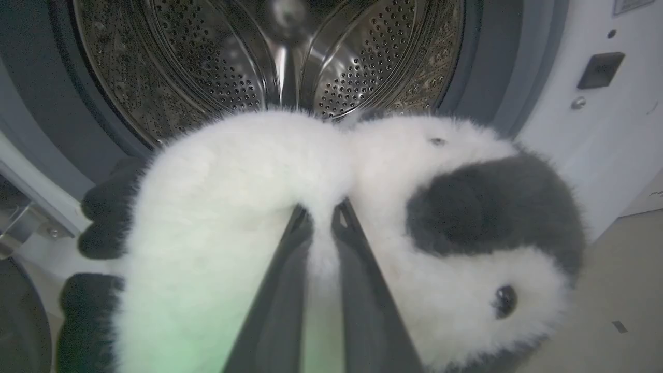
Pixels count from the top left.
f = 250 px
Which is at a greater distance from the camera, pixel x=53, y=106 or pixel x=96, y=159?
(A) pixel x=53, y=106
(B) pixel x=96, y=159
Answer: B
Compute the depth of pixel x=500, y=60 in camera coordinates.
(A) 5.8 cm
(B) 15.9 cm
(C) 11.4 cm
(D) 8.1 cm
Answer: B
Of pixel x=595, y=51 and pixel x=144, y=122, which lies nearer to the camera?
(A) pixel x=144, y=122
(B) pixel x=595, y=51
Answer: B
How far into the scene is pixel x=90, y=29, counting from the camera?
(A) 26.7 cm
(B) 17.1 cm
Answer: B
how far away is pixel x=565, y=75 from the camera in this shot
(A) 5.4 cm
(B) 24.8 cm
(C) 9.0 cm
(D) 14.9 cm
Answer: D
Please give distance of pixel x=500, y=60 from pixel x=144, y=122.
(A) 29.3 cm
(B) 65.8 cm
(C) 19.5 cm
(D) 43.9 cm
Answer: A
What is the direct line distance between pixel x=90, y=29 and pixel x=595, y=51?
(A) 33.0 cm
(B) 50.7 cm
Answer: A
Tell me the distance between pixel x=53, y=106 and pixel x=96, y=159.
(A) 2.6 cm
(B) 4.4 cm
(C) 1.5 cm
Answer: B
